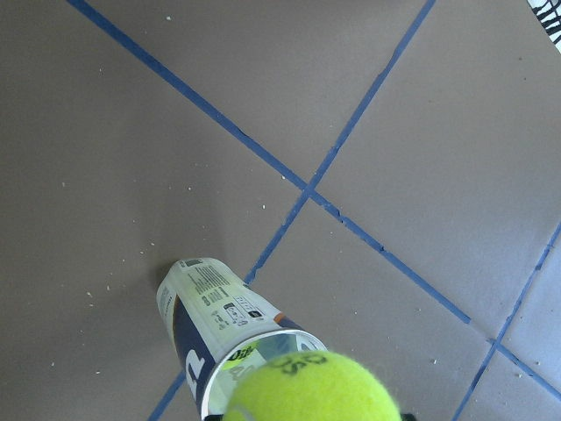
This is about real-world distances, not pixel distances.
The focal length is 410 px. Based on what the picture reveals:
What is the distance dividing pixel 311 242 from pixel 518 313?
36.2 cm

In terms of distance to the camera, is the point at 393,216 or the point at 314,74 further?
the point at 393,216

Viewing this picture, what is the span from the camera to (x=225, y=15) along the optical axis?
15.19 inches

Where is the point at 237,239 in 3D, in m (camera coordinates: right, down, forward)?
(-0.043, 0.027, 0.415)

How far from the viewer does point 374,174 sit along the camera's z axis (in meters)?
0.47

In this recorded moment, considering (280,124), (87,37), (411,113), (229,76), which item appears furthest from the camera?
(411,113)

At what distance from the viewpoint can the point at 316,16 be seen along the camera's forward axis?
0.42 m

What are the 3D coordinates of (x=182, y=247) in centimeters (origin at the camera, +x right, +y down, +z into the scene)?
(-9.5, 3.4, 39.5)

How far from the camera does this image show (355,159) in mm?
458

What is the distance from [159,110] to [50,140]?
9.5cm

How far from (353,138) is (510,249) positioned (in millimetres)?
300

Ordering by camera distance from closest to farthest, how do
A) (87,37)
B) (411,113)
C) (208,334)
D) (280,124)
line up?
1. (208,334)
2. (87,37)
3. (280,124)
4. (411,113)

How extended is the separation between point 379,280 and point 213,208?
22.3 cm

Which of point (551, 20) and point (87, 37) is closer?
point (87, 37)

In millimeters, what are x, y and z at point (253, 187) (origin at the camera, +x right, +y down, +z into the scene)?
(-27, -26, 416)

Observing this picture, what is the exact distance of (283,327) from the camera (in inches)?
8.86

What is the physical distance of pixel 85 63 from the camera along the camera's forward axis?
1.136 feet

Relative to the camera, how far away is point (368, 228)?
1.561 feet

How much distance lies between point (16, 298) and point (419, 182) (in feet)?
1.43

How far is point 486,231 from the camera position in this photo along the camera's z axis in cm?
54.9

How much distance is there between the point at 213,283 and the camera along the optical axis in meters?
0.30

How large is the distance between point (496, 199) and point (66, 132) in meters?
0.52
